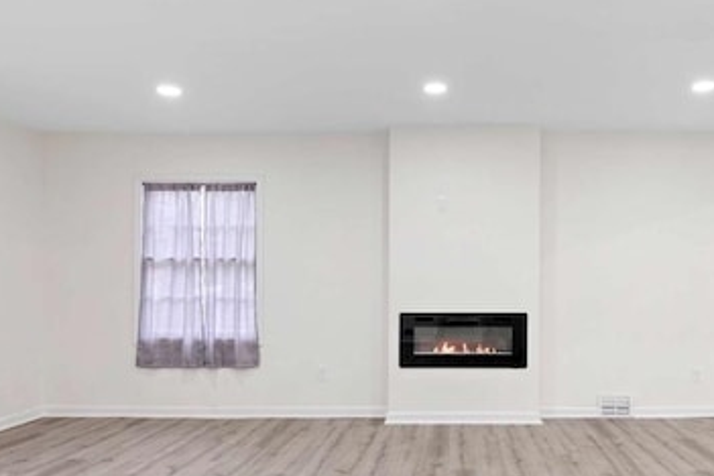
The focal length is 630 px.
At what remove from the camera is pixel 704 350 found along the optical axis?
18.0 feet

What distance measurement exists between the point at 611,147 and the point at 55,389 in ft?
19.2

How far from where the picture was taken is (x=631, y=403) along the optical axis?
5.53m

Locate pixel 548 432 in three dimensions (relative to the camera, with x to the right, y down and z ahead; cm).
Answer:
(165, 167, 514)

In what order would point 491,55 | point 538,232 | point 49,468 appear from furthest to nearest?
point 538,232 → point 49,468 → point 491,55

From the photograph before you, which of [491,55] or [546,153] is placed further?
[546,153]

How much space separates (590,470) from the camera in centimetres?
397

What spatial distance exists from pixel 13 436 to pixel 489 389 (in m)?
4.04

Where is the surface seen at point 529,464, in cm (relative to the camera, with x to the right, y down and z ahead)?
(121, 159, 419)

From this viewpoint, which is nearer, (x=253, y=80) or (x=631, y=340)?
(x=253, y=80)

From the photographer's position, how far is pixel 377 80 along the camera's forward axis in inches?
174

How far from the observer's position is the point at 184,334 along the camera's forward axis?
20.6ft

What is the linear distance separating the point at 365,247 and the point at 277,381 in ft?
5.08

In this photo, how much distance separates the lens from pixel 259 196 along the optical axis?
6311 mm

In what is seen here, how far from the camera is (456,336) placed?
5.62m

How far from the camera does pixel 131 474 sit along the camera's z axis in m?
4.36

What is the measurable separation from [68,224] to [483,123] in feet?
13.5

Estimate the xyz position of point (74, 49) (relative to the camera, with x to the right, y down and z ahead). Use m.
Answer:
(-1.64, -1.10, 4.11)

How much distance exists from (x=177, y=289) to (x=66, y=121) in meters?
1.76

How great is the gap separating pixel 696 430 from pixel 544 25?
12.4ft

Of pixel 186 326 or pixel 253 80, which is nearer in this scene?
pixel 253 80

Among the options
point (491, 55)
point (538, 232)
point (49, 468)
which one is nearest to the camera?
point (491, 55)

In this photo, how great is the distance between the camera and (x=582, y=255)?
5739mm
